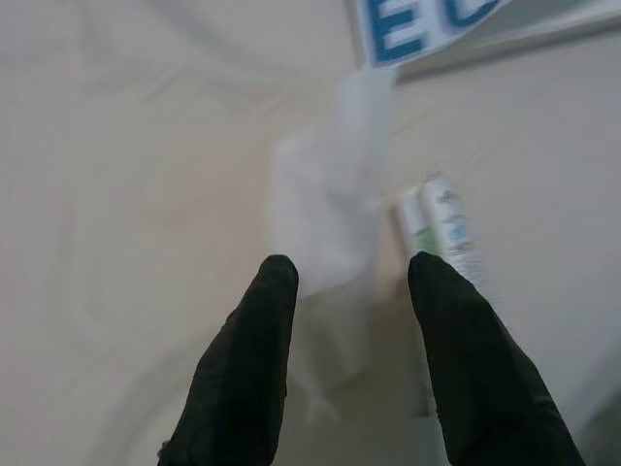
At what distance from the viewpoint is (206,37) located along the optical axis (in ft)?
0.732

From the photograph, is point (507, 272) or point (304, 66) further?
point (304, 66)

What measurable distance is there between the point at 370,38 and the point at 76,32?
194 mm

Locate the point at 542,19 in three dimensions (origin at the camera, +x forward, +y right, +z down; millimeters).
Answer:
(167, 98, -89)

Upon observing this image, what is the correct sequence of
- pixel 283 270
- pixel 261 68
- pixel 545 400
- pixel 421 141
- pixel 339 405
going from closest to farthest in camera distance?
pixel 545 400
pixel 283 270
pixel 339 405
pixel 421 141
pixel 261 68

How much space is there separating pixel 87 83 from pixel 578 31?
255 millimetres

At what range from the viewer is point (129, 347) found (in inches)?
6.46

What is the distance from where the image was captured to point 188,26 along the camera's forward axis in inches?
9.03

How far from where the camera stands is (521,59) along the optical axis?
17.2 centimetres

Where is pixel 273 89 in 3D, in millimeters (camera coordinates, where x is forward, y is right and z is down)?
(198, -19, -71)

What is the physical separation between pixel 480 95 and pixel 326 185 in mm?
85

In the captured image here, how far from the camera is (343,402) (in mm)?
133

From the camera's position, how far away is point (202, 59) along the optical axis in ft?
0.714

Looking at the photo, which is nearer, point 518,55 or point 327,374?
point 327,374

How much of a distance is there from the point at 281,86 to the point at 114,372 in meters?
0.149

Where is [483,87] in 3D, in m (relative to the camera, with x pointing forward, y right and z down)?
(0.171, 0.074, -0.062)

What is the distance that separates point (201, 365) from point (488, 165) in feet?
0.447

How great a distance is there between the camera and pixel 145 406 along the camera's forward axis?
15.3cm

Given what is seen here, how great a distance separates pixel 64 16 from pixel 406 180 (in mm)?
256

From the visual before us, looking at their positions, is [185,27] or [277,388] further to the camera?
[185,27]

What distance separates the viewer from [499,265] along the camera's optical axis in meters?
0.143

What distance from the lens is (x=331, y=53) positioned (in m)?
0.196

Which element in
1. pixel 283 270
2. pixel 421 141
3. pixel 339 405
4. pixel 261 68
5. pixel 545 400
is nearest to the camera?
pixel 545 400
